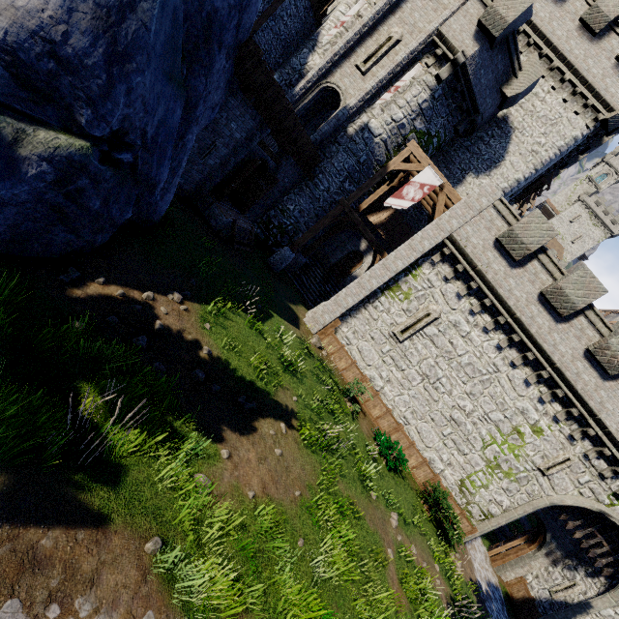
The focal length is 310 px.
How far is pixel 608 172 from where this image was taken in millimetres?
68312

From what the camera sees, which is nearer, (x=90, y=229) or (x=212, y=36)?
(x=90, y=229)

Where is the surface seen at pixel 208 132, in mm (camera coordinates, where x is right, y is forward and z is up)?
(-3676, 11258, 6456)

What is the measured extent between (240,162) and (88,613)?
14.3 metres

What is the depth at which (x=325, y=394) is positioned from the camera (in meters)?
11.7

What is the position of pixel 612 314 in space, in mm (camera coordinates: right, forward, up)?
(54587, 55719, -958)

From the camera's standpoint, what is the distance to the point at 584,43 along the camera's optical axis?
17.6 m

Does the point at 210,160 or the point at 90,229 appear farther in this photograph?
the point at 210,160

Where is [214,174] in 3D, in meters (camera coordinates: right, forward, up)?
(-4.11, 13.37, 5.83)

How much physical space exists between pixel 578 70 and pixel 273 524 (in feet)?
87.8

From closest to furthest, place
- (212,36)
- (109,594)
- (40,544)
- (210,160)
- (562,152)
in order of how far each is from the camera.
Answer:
(40,544) → (109,594) → (212,36) → (210,160) → (562,152)

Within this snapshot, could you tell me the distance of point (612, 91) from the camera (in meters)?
17.4

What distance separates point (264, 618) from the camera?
4.86m

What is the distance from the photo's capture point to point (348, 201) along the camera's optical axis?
54.1 feet

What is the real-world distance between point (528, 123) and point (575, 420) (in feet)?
56.0

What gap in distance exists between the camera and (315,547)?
7.12 meters

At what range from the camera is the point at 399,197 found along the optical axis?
15.6m

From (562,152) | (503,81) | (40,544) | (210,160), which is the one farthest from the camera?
(562,152)

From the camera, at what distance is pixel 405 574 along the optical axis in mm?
9531

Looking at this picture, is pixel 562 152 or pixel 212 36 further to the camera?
pixel 562 152

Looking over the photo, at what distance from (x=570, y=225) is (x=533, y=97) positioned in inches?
2641

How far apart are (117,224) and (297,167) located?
12.2 meters

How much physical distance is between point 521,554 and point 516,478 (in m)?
6.44
